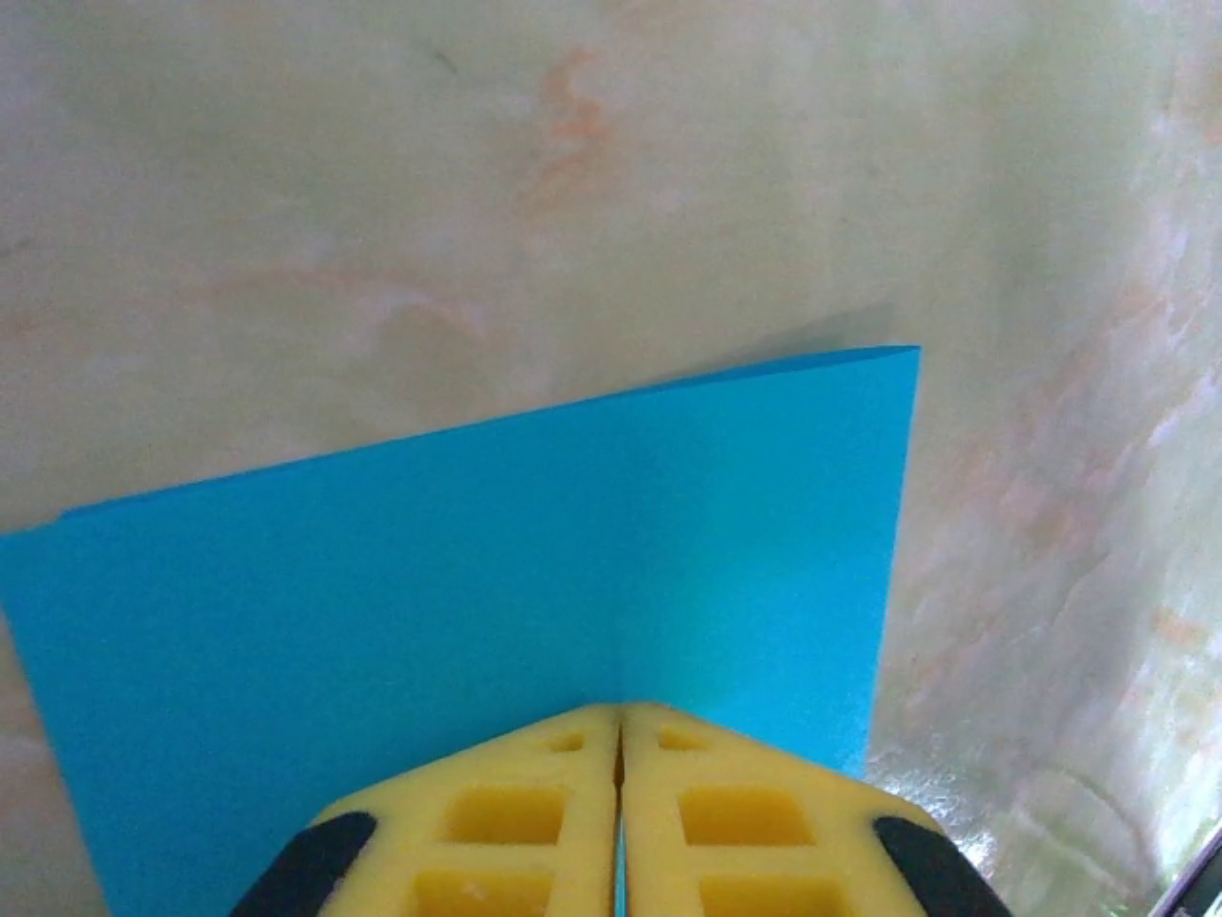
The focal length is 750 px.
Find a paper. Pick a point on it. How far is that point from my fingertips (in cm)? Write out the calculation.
Where the fingertips would meet: pixel (619, 692), depth ≈ 9.5 cm
Paper: pixel (256, 644), depth ≈ 6.5 cm
Ahead = object depth - fingertip depth = 6.5 - 9.5 = -3.0 cm
Right of the fingertips ≈ -3.2 cm
Down from the fingertips ≈ -1.4 cm
Straight-line distance = sqrt(ahead^2 + right^2 + down^2) = sqrt((-3.0)^2 + (-3.2)^2 + (-1.4)^2) = 4.6 cm
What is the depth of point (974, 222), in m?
0.112
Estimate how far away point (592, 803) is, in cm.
6.7
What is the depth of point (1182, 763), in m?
0.286
